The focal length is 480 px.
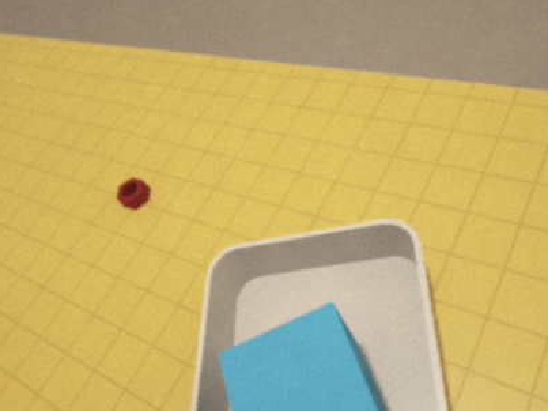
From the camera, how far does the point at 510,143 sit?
26.3cm

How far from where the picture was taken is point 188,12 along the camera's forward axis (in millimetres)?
2302

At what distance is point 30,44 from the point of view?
548 millimetres

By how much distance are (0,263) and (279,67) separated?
249mm

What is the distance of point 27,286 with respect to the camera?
13.12 inches

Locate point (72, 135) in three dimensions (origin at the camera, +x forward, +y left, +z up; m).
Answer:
(0.419, 0.167, 0.058)

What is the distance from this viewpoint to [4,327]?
319mm

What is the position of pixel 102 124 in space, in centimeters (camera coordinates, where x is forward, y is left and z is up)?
(41.3, 14.0, 6.6)

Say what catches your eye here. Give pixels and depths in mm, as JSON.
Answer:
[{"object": "nut", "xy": [131, 191], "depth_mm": 347}, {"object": "block", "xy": [305, 404], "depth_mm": 168}, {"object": "tray", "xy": [390, 351], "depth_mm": 218}]

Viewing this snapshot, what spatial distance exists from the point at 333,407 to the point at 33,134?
0.385 metres

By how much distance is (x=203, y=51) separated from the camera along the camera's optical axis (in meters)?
2.078

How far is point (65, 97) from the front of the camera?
458mm

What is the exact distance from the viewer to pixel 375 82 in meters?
0.328
